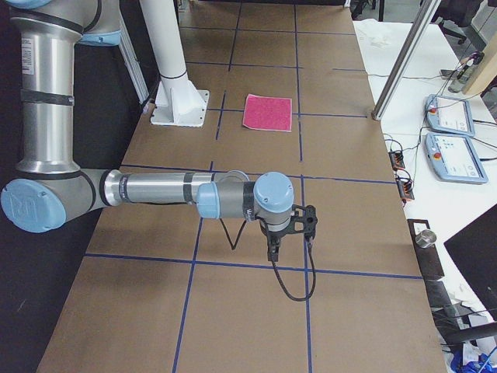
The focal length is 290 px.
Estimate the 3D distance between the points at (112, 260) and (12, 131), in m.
0.509
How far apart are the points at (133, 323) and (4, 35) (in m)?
0.866
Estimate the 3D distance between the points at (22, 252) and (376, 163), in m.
1.344
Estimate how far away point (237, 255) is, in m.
1.034
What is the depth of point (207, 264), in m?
1.015
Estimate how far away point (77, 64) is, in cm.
58.2
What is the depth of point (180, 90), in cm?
133.0
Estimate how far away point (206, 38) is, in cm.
186.7
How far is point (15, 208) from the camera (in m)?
0.568
